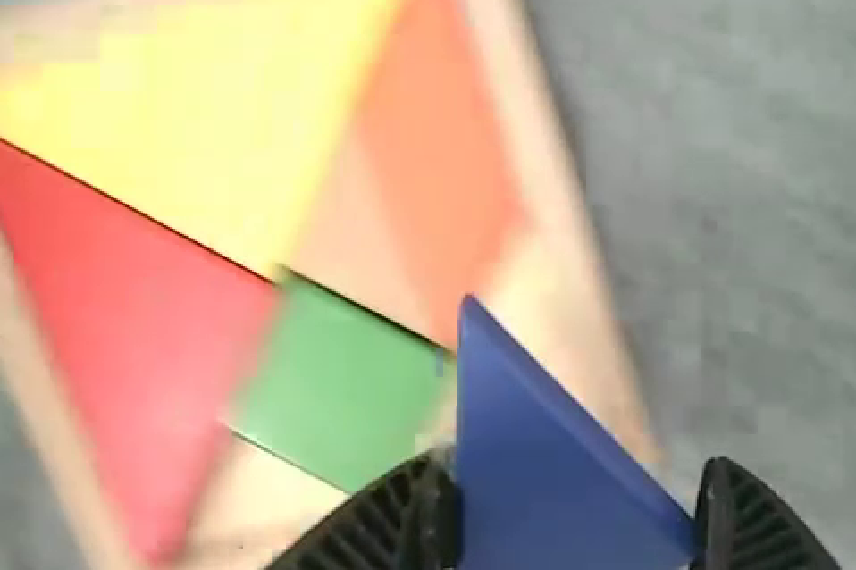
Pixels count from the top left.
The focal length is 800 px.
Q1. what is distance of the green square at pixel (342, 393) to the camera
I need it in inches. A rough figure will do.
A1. about 6 in

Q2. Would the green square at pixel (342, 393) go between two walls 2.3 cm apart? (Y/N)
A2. N

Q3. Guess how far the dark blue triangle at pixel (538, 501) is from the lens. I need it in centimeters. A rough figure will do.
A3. about 12 cm

